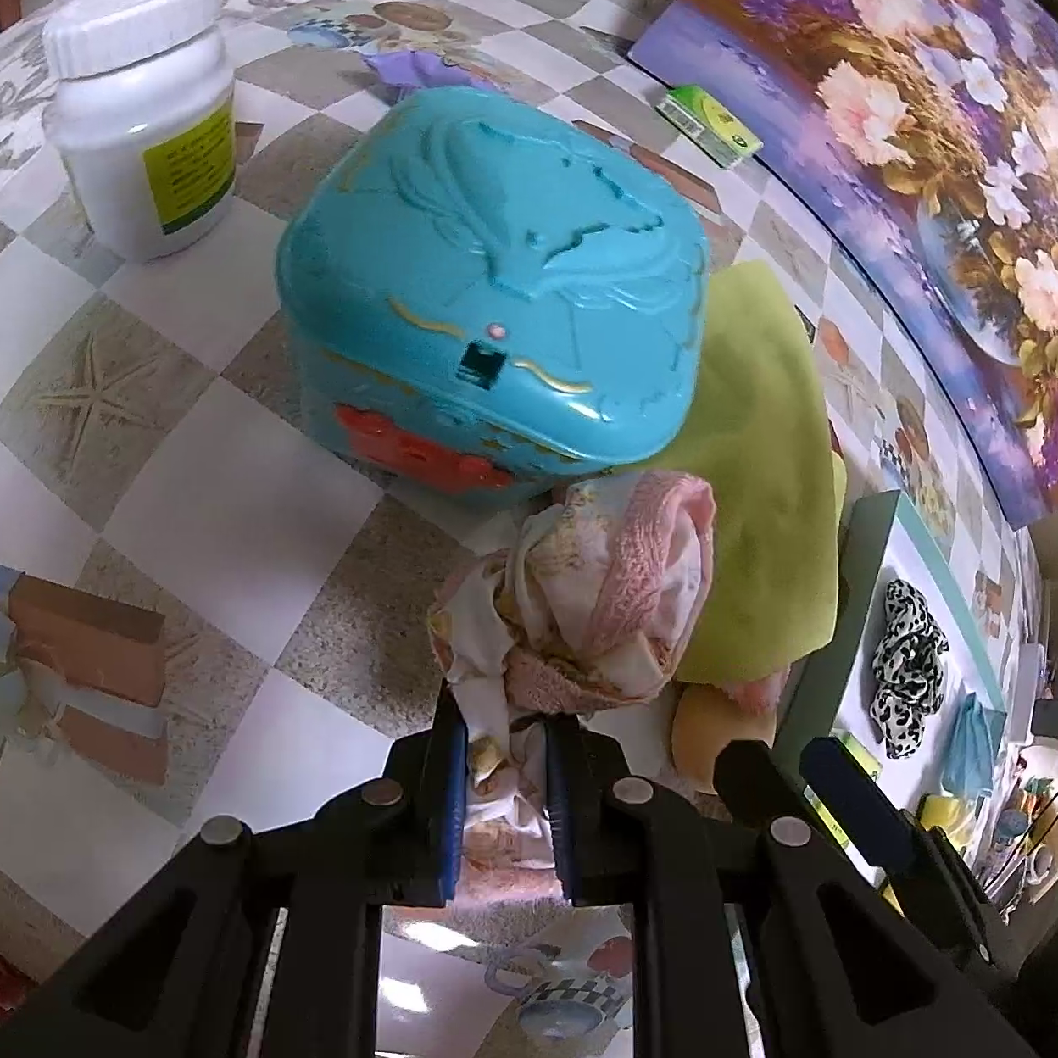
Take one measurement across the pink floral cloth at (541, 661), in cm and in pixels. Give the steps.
True size ≈ 4.4 cm
Endpoints: (436, 602), (620, 705)
Size in pixels = √((620 - 436)² + (705 - 602)²) = 211 px
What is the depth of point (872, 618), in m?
0.23
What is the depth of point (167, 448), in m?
0.13
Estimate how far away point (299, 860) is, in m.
0.07
